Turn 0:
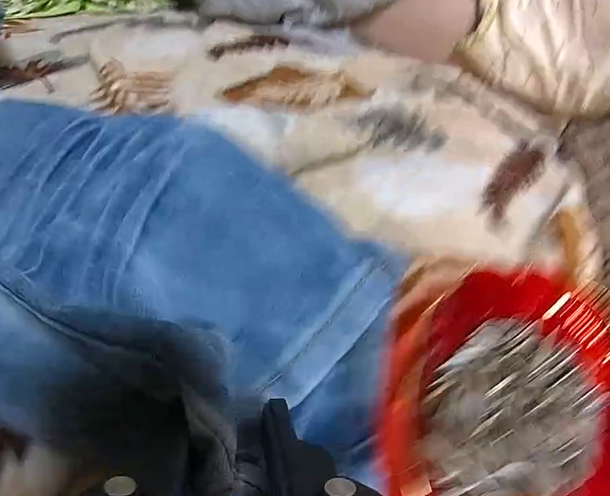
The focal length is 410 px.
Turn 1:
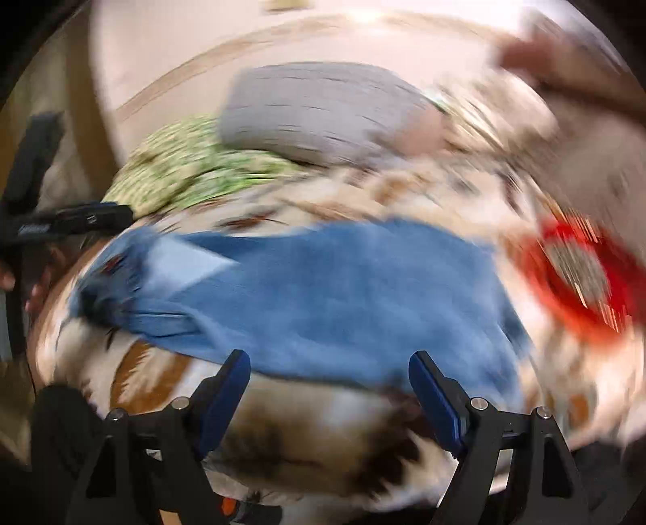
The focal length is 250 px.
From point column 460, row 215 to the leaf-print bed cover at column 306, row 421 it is 364 millimetres.
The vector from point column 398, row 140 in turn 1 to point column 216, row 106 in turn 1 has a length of 813 millimetres.
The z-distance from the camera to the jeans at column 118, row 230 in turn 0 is 162 millimetres.
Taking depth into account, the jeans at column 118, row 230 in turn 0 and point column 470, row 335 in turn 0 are 184 millimetres apart.
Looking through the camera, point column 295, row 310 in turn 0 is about 159 millimetres away.
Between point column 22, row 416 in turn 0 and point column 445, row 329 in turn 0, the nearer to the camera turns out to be point column 22, row 416 in turn 0.
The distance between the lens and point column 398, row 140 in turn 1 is 569 millimetres.
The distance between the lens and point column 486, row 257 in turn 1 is 220 millimetres.
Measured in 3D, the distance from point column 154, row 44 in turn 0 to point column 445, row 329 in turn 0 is 424 millimetres.
